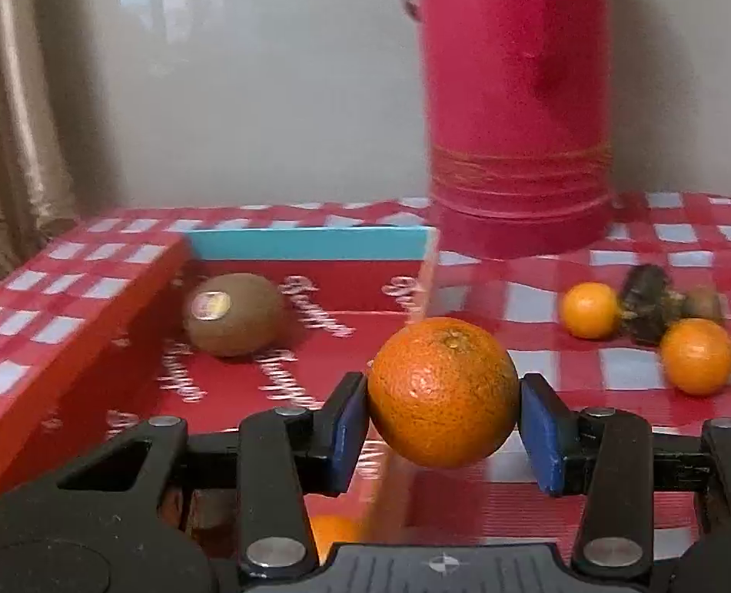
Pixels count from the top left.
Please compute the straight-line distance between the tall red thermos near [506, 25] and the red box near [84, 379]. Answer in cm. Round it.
roughly 32 cm
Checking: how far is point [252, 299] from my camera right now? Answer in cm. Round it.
roughly 32 cm
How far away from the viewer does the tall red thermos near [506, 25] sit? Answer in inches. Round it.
roughly 13 in
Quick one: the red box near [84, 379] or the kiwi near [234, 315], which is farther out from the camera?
the kiwi
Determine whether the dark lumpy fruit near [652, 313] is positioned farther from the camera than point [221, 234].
no
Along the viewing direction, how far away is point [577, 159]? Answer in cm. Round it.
roughly 37 cm
